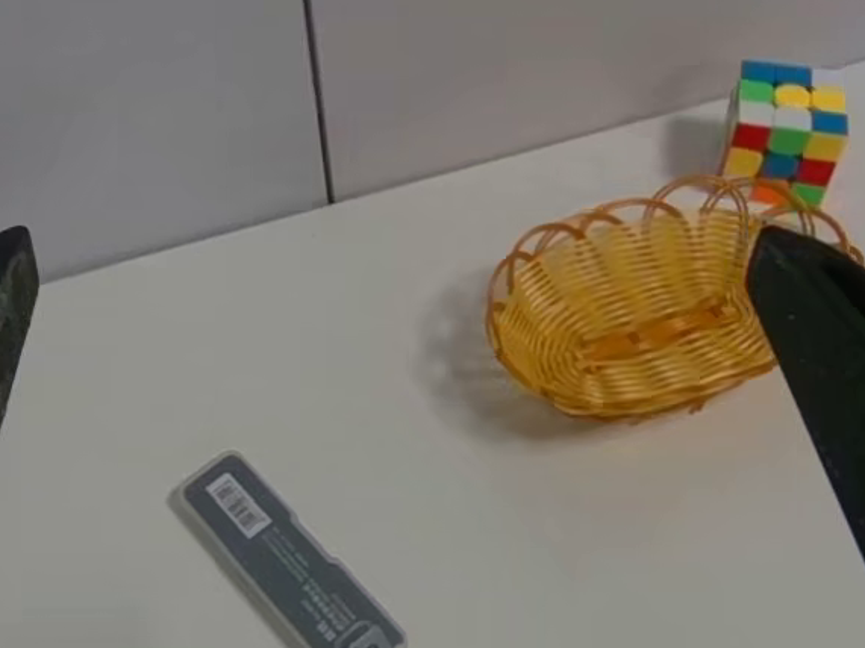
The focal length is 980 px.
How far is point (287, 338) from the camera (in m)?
0.524
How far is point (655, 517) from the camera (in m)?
0.439
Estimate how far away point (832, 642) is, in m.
0.397
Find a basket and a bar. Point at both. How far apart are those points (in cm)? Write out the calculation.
Basket: pixel (630, 308), depth ≈ 47.6 cm
Bar: pixel (285, 574), depth ≈ 42.4 cm
Offset in the image plane ≈ 20.2 cm
Depth offset = 47.6 - 42.4 = 5.2 cm
Total distance = √(offset in the image plane² + depth offset²) = √(20.2² + 5.2²) = 20.9 cm
